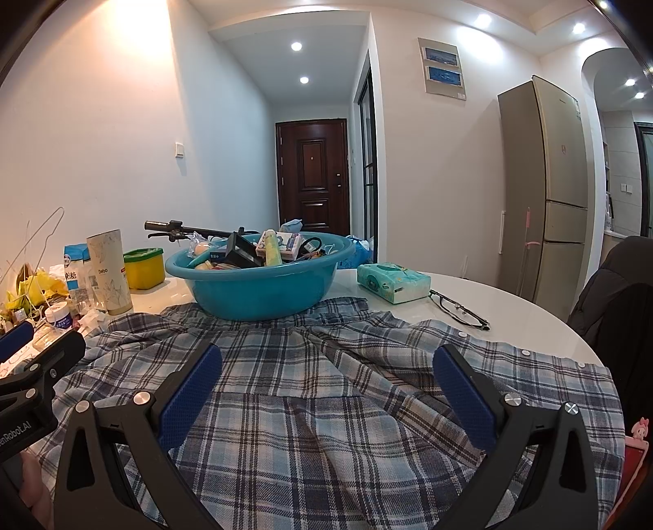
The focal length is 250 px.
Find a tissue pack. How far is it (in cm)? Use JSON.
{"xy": [394, 283], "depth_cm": 40.3}
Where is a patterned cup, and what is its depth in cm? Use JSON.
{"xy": [109, 271], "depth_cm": 35.3}
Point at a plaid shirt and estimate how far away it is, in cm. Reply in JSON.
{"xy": [327, 391], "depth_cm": 22.0}
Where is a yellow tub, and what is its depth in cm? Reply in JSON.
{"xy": [144, 268], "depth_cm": 49.8}
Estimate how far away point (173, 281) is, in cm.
56.5
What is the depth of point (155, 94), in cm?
83.8
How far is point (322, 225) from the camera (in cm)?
418.4
